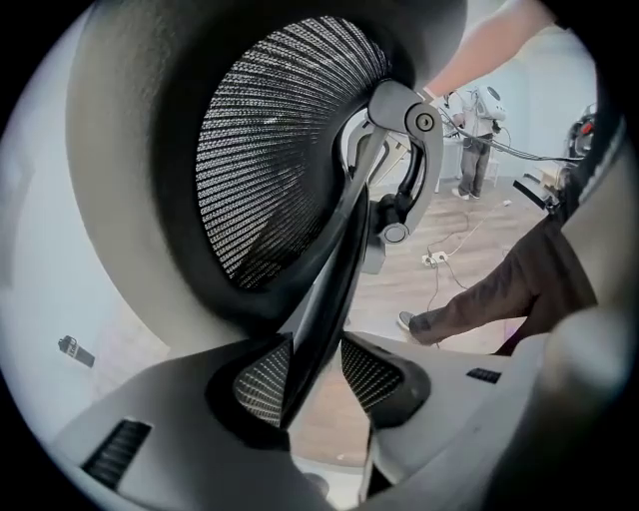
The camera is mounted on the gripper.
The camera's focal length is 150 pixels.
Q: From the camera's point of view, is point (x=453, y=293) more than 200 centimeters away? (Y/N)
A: N
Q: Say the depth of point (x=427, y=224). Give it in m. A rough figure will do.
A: Its depth is about 1.49 meters.
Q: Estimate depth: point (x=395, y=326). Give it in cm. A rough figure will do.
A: Estimated at 94 centimeters.
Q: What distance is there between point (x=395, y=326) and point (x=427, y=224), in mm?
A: Best guess: 1241 millimeters.
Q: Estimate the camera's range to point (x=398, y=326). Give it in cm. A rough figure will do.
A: 93 centimeters from the camera.
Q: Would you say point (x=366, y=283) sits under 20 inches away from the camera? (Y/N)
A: N
